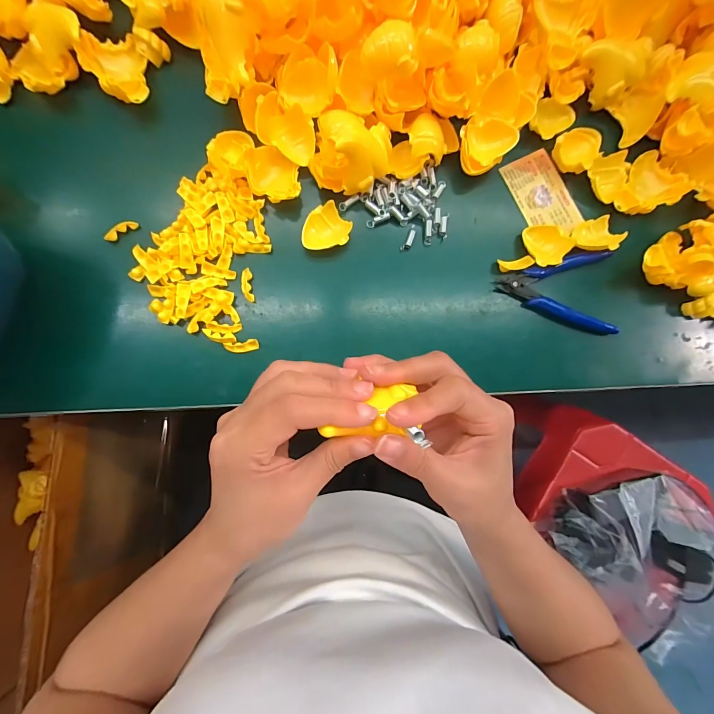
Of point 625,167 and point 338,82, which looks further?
point 625,167

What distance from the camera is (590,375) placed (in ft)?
1.157

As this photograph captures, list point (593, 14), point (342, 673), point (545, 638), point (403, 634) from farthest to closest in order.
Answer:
1. point (593, 14)
2. point (545, 638)
3. point (403, 634)
4. point (342, 673)

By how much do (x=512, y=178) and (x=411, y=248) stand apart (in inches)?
4.92

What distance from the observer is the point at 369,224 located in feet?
1.065

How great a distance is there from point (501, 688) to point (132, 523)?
40.7 centimetres

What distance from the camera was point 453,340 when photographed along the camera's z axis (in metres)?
0.331

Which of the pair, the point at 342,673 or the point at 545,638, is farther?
the point at 545,638

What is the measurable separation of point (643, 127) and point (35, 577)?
2.324ft

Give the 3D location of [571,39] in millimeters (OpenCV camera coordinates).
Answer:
(199, -293, 319)

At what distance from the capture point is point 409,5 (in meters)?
0.273

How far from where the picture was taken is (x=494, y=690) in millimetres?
180

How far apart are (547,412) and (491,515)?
0.560m

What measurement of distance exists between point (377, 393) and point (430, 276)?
18.1 cm

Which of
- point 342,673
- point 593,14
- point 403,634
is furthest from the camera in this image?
point 593,14

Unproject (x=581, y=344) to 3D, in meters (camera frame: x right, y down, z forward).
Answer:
(0.222, -0.012, 0.342)

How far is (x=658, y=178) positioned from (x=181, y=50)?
47.3 centimetres

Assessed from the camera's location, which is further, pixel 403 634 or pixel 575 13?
pixel 575 13

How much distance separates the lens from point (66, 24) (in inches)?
10.98

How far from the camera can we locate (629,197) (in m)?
0.329

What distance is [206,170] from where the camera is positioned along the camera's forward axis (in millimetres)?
311

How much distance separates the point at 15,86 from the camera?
0.304 m

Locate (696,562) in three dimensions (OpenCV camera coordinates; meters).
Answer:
(0.500, 0.302, 0.509)
